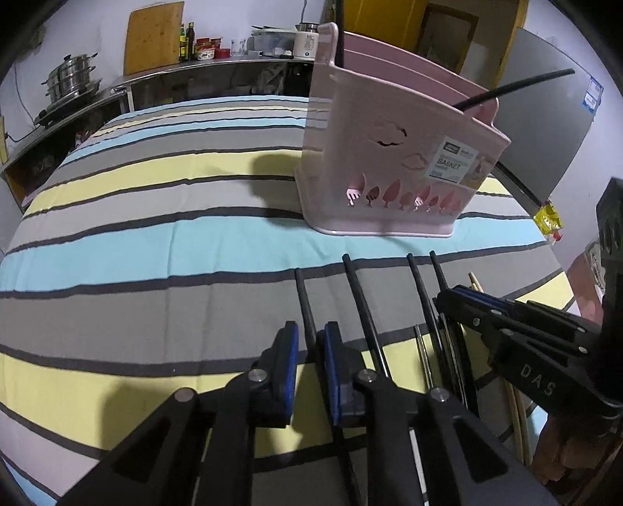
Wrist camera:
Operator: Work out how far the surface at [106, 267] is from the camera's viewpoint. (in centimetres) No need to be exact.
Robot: 12
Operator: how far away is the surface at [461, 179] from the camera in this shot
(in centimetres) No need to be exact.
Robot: 14
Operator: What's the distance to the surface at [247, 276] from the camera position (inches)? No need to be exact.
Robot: 5
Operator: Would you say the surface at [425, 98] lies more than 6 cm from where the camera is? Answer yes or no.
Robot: yes
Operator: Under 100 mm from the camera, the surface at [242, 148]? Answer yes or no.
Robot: no
